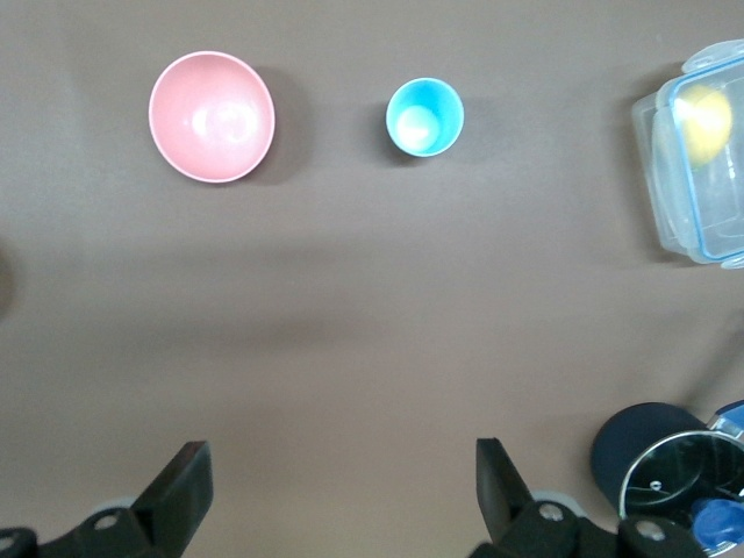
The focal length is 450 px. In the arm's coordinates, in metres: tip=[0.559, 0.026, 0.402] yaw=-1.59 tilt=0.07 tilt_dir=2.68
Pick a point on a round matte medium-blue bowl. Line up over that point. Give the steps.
Round matte medium-blue bowl: at (424, 119)
Where the gripper would land: (372, 271)
Error right in the image: about 0.063 m
Error up in the image: about 0.179 m
Image right, in the arm's axes = (cos(yaw), sin(yaw)) = (cos(-1.59), sin(-1.59)) = (-0.019, -1.000)
Image up, in the arm's axes = (-sin(yaw), cos(yaw)) = (1.000, -0.019)
Move = error right * image right + error up * image up = 0.063 * (-0.019, -1.000) + 0.179 * (1.000, -0.019) = (0.178, -0.066) m
Goal = tip + move = (0.559, 0.026) + (0.178, -0.066) = (0.737, -0.040) m
Distance to move = sqrt(0.178^2 + (-0.066)^2) = 0.190 m
Lined up before the move (within 0.02 m)? 0.190 >= 0.02, so no
